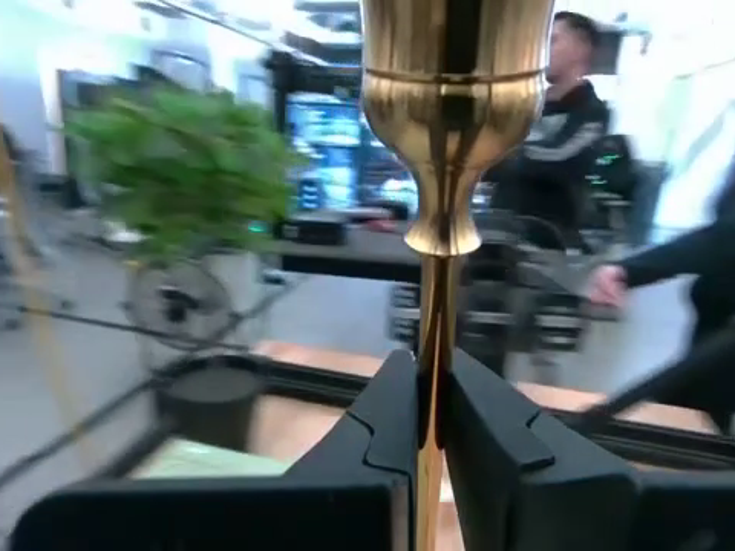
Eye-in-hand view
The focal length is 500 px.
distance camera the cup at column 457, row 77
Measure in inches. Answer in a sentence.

The distance from the camera to the cup at column 457, row 77 is 2.9 inches.

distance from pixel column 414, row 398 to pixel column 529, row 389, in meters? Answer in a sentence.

The distance of pixel column 414, row 398 from pixel column 529, row 389 is about 0.774 meters.

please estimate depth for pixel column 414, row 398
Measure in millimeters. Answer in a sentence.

The depth of pixel column 414, row 398 is 81 millimeters.

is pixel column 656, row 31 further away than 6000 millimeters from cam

No.

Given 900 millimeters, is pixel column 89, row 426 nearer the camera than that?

No.

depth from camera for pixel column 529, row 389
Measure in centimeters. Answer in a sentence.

The distance from the camera to pixel column 529, row 389 is 79.4 centimeters.

